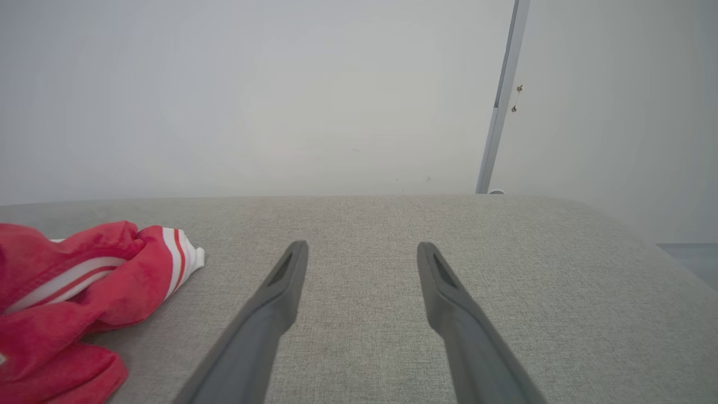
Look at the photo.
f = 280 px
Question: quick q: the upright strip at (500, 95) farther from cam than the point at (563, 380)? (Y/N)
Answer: Y

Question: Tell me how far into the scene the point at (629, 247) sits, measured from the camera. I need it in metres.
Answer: 0.286 metres

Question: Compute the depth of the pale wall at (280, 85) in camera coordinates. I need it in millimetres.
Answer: 472 millimetres

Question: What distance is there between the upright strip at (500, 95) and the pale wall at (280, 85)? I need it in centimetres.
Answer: 39.1 centimetres

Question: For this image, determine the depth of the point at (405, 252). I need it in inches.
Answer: 10.6 inches

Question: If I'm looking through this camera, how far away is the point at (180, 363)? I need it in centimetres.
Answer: 17.7 centimetres

